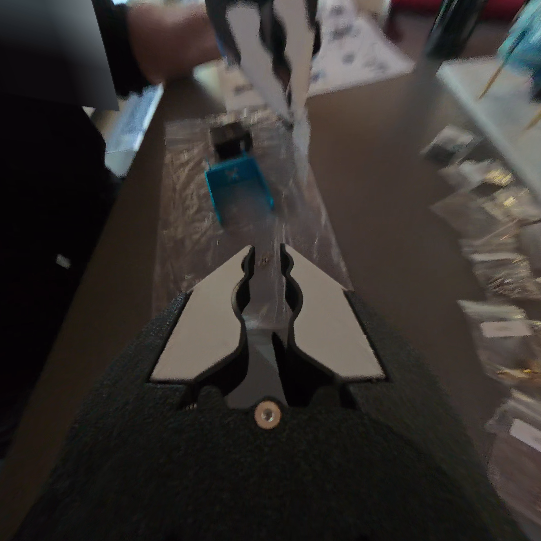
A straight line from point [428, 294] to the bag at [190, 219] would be 234mm long.
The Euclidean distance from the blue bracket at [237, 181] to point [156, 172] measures 110mm.
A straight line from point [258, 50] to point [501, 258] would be 259mm long.
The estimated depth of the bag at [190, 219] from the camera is 244mm.
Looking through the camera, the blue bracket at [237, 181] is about 259mm away.
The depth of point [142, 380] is 63mm.
